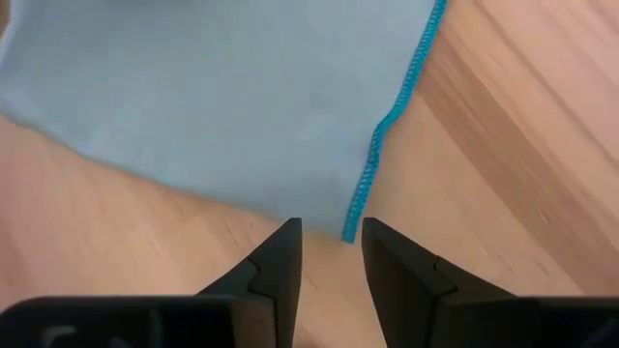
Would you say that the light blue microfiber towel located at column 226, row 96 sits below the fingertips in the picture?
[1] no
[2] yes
1

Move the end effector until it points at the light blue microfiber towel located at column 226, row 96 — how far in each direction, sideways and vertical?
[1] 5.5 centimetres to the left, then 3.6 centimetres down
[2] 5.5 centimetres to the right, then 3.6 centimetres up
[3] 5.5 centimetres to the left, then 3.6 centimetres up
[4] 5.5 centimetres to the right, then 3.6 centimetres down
3

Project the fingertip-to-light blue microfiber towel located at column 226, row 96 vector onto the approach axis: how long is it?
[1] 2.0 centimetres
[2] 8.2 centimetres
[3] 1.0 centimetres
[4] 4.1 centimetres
2

